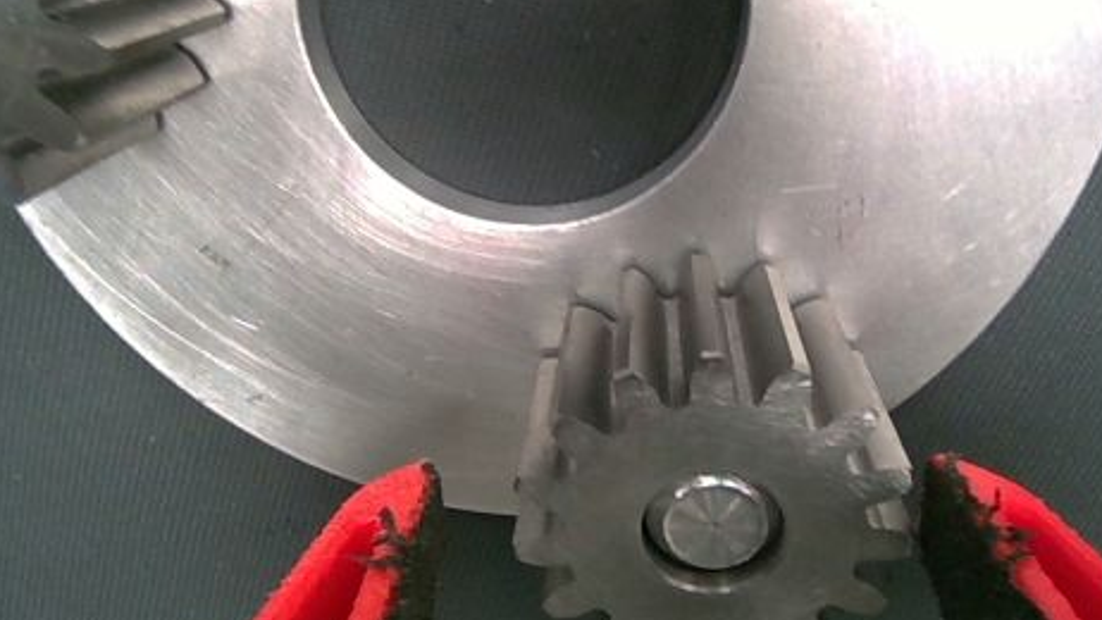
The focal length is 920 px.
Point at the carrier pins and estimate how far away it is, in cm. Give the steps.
Position in the image: (700, 523)
Edges: (645, 524), (778, 524)
Span in pixels = 778 - 645 = 133 px
Real span ≈ 1.3 cm
Depth = focal length * real span / span in pixels = 920 * 1.3 / 133 = 9.0 cm
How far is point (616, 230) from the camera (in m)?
0.113
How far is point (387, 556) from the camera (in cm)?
7.7
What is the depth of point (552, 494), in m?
0.091
